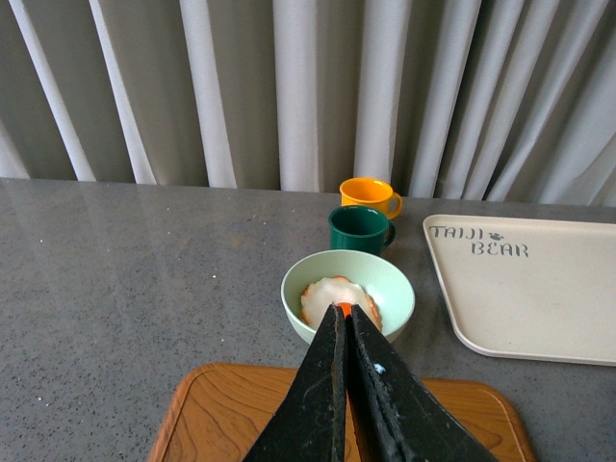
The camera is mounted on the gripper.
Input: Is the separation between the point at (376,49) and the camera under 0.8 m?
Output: Yes.
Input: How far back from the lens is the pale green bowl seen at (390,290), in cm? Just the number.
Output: 40.4
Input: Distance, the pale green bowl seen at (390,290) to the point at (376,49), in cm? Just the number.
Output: 34.3
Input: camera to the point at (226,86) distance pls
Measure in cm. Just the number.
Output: 56.9
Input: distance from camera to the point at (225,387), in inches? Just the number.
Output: 13.0
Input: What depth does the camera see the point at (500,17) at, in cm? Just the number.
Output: 48.9
